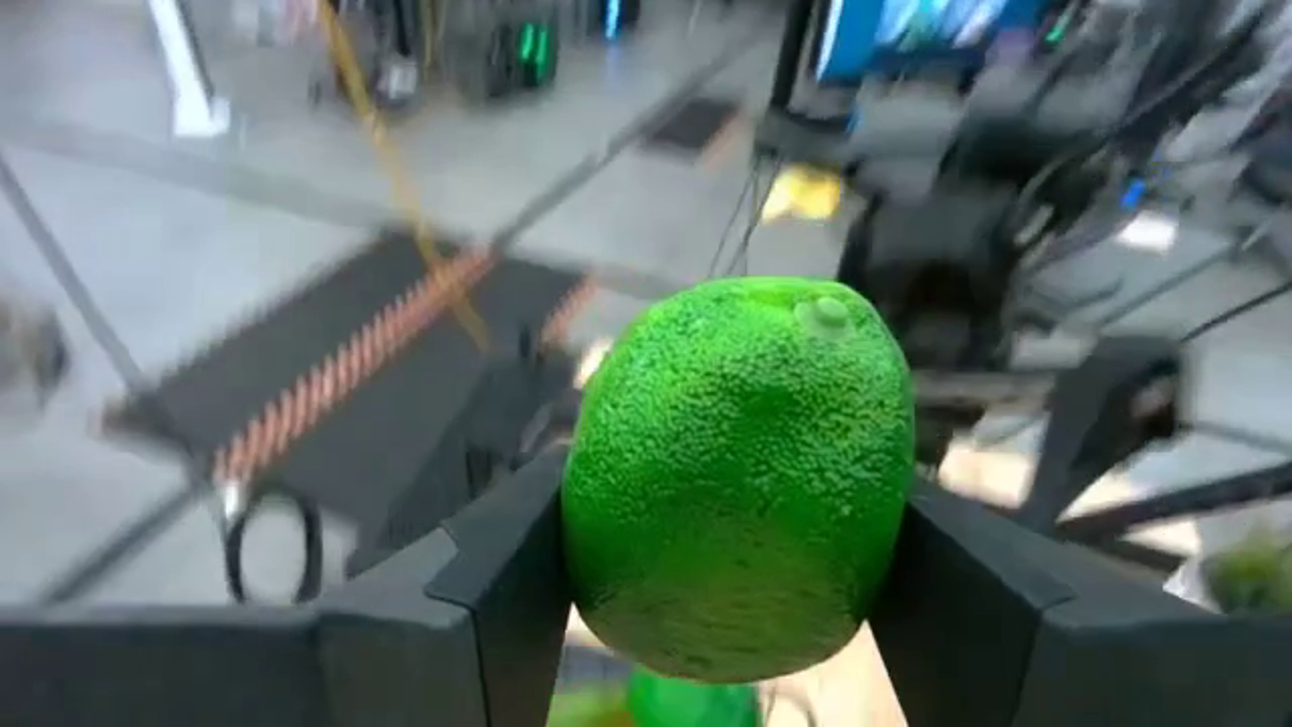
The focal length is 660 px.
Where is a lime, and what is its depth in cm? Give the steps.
Location: (737, 481)
Endpoints: (562, 501), (905, 501)
Size in pixels = 905 - 562 = 343 px
Actual size ≈ 4.4 cm
Depth = focal length · actual size / size in pixels = 660 · 4.4 / 343 = 8.5 cm
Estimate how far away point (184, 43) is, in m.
3.534
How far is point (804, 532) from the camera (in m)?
0.080
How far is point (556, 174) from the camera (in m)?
3.530
